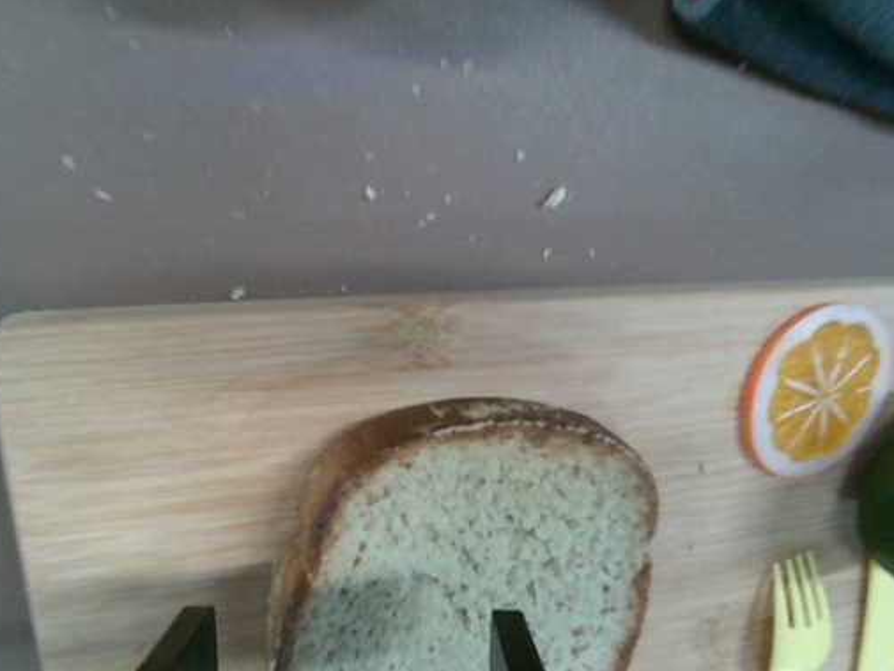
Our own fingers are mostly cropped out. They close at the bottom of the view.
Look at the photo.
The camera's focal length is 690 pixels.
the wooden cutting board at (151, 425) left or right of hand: left
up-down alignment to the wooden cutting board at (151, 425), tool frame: up: 5.2 cm
